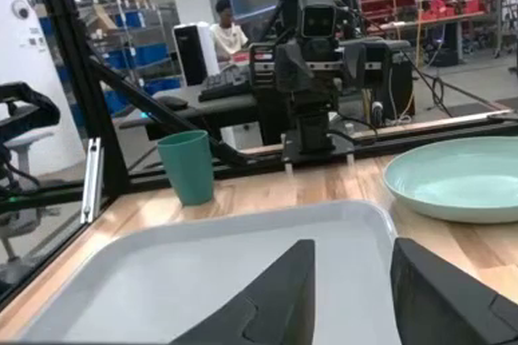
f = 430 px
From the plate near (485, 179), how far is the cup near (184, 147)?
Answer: Just about 45.5 centimetres.
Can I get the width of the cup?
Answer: 7.2 centimetres wide.
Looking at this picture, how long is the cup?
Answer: Around 12.6 centimetres long.
